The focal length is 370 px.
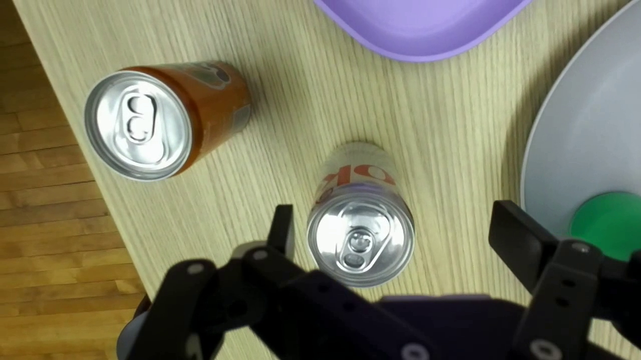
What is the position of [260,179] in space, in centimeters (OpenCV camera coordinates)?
(-5.0, 0.0, 29.1)

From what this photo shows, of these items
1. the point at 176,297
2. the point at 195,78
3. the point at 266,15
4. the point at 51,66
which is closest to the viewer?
the point at 176,297

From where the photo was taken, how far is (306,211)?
29.4cm

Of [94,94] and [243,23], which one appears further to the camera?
[243,23]

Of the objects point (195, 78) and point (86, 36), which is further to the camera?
point (86, 36)

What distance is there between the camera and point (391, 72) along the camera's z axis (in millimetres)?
257

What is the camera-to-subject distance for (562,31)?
0.784ft

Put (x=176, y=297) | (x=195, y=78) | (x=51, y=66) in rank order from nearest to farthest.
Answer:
1. (x=176, y=297)
2. (x=195, y=78)
3. (x=51, y=66)

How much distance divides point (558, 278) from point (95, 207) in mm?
1277

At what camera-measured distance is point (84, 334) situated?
1288mm

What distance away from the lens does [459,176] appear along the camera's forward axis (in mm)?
276

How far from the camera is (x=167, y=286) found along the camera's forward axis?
0.101 metres

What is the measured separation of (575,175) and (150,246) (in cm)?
33.9

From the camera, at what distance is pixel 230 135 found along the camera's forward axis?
238 mm

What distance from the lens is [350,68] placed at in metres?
0.259

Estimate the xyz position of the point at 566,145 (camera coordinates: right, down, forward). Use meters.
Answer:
(0.168, -0.024, 0.255)

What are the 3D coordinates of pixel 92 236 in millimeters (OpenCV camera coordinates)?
(-725, 176, 1156)

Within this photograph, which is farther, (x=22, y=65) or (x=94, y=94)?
(x=22, y=65)

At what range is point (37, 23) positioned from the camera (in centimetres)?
27.2

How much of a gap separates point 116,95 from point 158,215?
16.2cm

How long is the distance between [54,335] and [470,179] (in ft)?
5.175

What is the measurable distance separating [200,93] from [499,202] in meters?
0.151

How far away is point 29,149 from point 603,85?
1.347 meters
